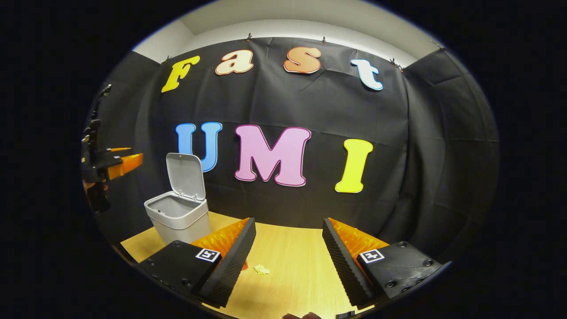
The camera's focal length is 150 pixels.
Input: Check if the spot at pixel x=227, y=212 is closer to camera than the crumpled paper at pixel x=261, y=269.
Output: No
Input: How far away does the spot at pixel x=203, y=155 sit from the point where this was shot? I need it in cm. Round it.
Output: 68cm
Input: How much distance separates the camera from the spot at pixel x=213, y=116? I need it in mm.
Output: 652mm
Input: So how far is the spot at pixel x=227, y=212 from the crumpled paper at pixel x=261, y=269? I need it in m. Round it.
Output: 0.49m
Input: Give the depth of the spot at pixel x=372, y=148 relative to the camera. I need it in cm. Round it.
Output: 63cm
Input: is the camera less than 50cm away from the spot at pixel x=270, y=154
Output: No
